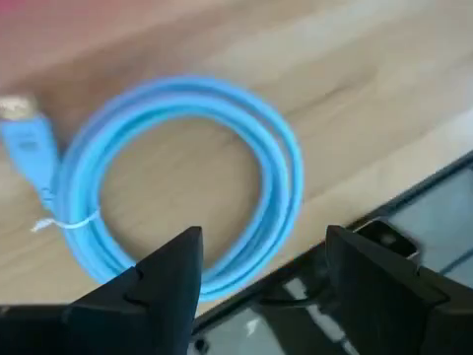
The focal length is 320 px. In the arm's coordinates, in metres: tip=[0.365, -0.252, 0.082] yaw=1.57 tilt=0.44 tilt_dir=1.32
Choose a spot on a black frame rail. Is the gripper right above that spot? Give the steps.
Black frame rail: at (452, 169)
Where the gripper would land: (186, 152)
Gap right in the picture ≈ 0.237 m
Gap up in the picture ≈ -0.051 m
Picture right, in the arm's axes = (cos(yaw), sin(yaw)) = (cos(1.57), sin(1.57)) = (0.001, 1.000)
Picture up, in the arm's axes = (-sin(yaw), cos(yaw)) = (-1.000, 0.001)
Move = gap right × picture right + gap up × picture up = 0.237 × (0.001, 1.000) + (-0.051) × (-1.000, 0.001) = (0.051, 0.237) m
Target = tip + move = (0.365, -0.252) + (0.051, 0.237) = (0.416, -0.015) m
Length of the move = √(0.051² + 0.237²) = 0.242 m
Lined up (within 0.02 m)? 0.242 ≥ 0.02, so no
